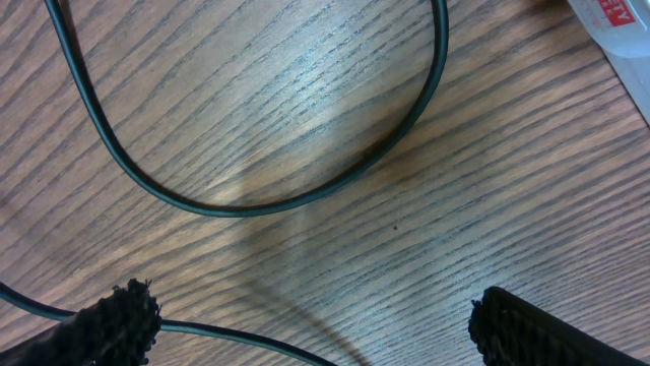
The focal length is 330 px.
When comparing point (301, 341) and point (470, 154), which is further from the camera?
point (301, 341)

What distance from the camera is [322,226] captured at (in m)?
0.15

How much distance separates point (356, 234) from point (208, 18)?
0.11m

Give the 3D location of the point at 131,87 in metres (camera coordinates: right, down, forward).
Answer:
(-0.085, -0.042, 0.146)

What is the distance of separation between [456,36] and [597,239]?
104mm

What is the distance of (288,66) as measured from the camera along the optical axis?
5.35 inches

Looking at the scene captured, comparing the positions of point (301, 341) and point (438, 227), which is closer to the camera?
point (438, 227)

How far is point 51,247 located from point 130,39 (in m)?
0.12

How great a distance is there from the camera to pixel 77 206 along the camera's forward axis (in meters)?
0.17

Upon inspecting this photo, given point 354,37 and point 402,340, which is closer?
point 354,37

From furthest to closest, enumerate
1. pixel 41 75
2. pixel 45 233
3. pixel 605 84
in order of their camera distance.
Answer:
pixel 45 233, pixel 41 75, pixel 605 84

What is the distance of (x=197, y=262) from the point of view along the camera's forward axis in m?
0.16

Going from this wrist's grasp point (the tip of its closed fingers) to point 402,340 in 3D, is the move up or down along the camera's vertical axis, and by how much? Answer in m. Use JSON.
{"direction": "down", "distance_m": 0.043}

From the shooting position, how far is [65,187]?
0.16 metres

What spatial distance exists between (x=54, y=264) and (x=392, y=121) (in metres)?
0.19

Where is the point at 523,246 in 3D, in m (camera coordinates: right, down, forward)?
(0.088, 0.028, 0.142)

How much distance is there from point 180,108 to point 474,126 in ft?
0.41

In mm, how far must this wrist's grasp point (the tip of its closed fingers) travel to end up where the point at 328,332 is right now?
81

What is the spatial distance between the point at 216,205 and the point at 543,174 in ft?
0.47

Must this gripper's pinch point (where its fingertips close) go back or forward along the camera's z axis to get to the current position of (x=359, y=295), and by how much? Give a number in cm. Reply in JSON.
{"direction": "forward", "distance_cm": 6.3}

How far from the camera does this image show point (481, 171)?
0.14 meters

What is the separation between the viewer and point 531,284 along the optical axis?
0.479ft

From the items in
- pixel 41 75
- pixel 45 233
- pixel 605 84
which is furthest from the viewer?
pixel 45 233

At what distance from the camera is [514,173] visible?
0.14 meters

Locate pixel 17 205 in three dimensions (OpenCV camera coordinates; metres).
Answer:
(-0.157, 0.013, 0.169)

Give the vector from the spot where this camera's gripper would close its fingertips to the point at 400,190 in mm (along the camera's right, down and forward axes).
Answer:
(34, -31, 48)

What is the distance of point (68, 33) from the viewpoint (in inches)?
5.63
